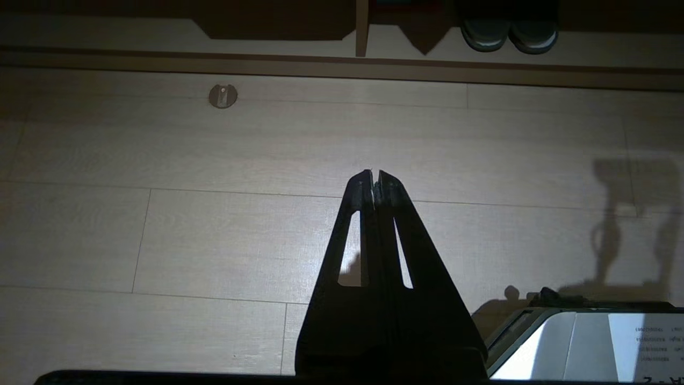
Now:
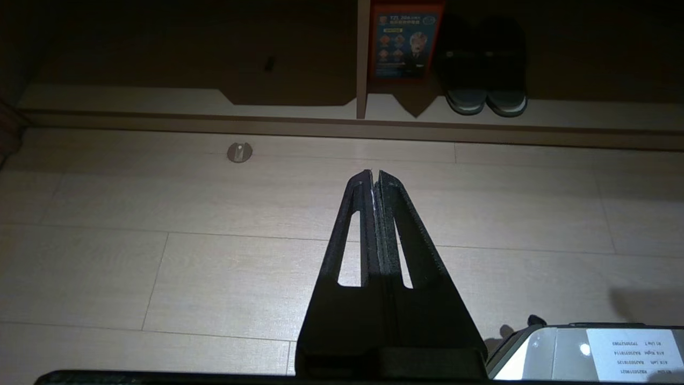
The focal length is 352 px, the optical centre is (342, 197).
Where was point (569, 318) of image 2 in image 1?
[576, 278]
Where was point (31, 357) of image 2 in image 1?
[21, 319]
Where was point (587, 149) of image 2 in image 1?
[618, 92]
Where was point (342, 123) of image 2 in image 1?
[339, 62]
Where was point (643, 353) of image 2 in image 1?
[668, 339]
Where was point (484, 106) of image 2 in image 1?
[506, 41]
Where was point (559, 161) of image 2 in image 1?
[584, 106]
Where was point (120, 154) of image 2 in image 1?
[87, 98]
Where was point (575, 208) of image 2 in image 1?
[597, 160]
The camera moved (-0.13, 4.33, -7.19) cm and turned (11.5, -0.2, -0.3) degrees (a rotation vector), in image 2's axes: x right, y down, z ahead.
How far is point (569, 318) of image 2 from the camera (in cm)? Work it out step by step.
In image 1: (576, 278)
Lens distortion: small
Corrected for the turn = (576, 278) rotated by (-11.5, 0.2, 0.3) degrees = (594, 359)
Parallax in y = 359 - 318 = 41 px
Pixels from centre = 359 - 197 = 162 px
Depth = (focal length * move down - pixels from centre * move ahead) / parallax = (352 * 4.33 - 162 * (-7.19)) / 41 = (1524.16 - (-1164.78)) / 41 = 2688.94 / 41 = 65.6 cm
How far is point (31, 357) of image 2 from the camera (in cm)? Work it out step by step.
In image 1: (21, 319)
Lens distortion: small
Corrected for the turn = (21, 319) rotated by (-11.5, 0.2, 0.3) degrees = (-9, 403)
Parallax in y = 403 - 357 = 46 px
Pixels from centre = 403 - 197 = 206 px
Depth = (focal length * move down - pixels from centre * move ahead) / parallax = (352 * 4.33 - 206 * (-7.19)) / 46 = (1524.16 - (-1481.14)) / 46 = 3005.3 / 46 = 65.3 cm
